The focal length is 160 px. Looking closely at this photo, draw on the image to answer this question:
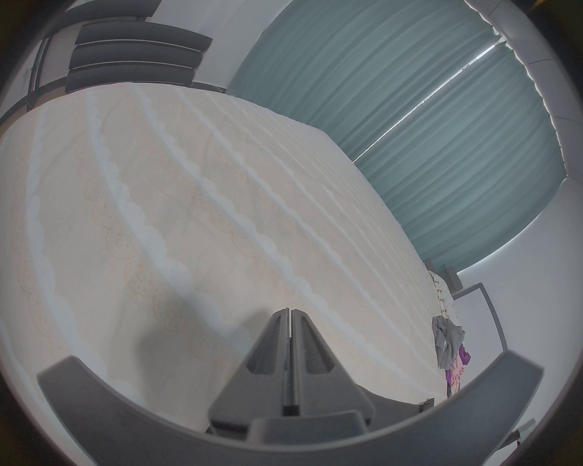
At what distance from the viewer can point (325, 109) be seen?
1.229 m

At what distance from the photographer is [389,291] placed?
0.303m

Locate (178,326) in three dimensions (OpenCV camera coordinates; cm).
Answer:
(-7.0, 5.9, 7.7)

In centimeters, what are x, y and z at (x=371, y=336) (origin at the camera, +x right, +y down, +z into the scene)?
(11.8, 15.2, 19.0)

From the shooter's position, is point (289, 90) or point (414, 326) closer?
point (414, 326)

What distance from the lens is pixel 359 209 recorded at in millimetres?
447

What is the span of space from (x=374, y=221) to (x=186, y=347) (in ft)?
1.863

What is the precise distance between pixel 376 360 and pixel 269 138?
1.472ft

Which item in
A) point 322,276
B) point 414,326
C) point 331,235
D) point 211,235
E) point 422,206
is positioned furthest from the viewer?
point 422,206

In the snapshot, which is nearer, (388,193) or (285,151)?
(285,151)

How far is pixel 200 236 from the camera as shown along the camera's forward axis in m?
0.117

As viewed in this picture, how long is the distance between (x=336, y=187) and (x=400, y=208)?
1296 millimetres

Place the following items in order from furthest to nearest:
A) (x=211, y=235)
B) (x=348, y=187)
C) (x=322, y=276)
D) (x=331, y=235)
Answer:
(x=348, y=187) > (x=331, y=235) > (x=322, y=276) > (x=211, y=235)

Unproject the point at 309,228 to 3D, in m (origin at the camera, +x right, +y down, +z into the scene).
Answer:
(0.026, -0.007, 0.223)

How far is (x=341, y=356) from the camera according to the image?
14.3 cm

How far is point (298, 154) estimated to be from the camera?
1.191ft

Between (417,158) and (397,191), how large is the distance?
1.151ft

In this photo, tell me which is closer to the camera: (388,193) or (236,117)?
(236,117)

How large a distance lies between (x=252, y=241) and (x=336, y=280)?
0.410ft

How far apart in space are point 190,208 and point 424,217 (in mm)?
1778

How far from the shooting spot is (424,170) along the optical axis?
106.2cm

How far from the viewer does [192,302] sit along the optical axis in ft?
0.296

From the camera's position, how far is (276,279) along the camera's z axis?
145 millimetres
